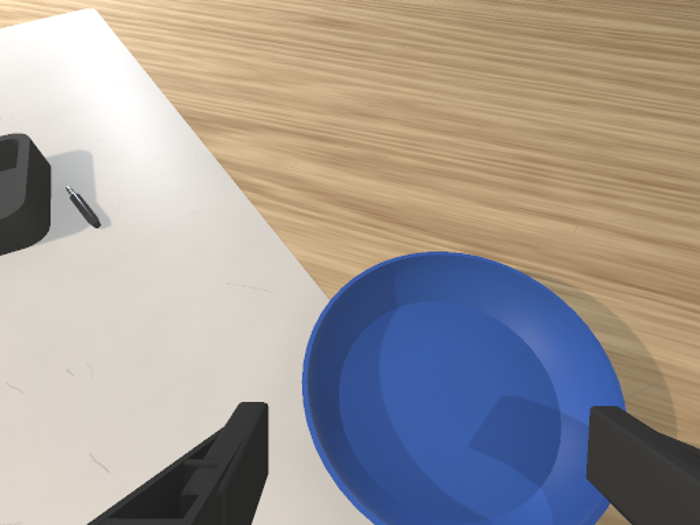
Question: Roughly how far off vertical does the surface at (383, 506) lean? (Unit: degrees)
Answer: 32 degrees

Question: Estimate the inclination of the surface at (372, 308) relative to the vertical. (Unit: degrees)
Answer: 37 degrees

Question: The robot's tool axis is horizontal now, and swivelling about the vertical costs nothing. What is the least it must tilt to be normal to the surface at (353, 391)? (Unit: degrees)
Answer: 90 degrees

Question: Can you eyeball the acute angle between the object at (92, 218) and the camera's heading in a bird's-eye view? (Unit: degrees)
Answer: 42 degrees

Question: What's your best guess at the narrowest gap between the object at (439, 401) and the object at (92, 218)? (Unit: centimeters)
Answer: 17.4 cm

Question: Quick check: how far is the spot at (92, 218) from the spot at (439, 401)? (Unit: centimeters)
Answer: 23.9 cm

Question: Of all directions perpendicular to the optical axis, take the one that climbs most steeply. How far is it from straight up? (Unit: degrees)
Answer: 52 degrees

